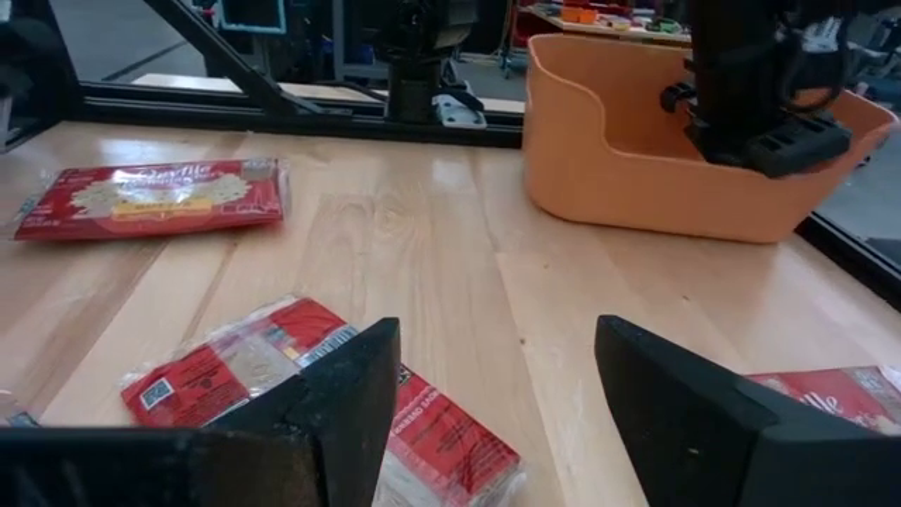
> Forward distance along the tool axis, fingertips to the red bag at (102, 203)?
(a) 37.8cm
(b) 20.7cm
b
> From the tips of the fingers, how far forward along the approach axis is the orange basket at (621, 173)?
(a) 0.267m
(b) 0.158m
a
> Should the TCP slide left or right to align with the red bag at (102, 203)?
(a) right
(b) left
b
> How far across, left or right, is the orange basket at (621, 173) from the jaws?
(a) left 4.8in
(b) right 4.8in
b
